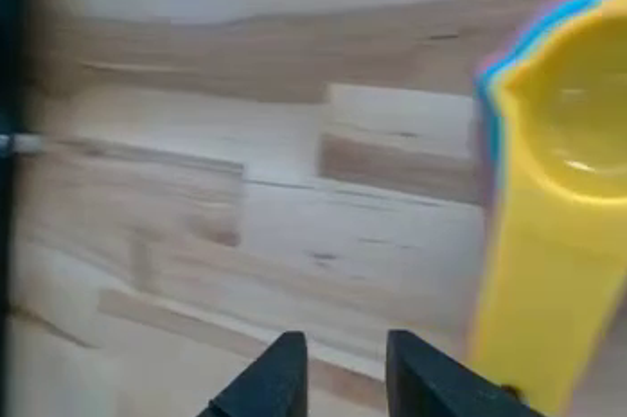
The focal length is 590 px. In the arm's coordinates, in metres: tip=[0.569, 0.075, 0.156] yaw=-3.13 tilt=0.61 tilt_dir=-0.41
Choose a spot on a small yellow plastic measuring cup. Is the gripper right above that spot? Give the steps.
Small yellow plastic measuring cup: at (618, 99)
Going straight down, the gripper lands at: (477, 286)
Error right in the picture: about 0.035 m
Error up in the picture: about 0.056 m
Picture right, in the arm's axes = (cos(yaw), sin(yaw)) = (cos(-3.13), sin(-3.13)) = (-1.000, -0.012)
Picture up, in the arm's axes = (-sin(yaw), cos(yaw)) = (0.012, -1.000)
Move = error right * picture right + error up * picture up = 0.035 * (-1.000, -0.012) + 0.056 * (0.012, -1.000) = (-0.034, -0.056) m
Goal = tip + move = (0.569, 0.075) + (-0.034, -0.056) = (0.535, 0.019) m
Distance to move = sqrt((-0.034)^2 + (-0.056)^2) = 0.066 m
Lined up (within 0.02 m)? 0.066 >= 0.02, so no
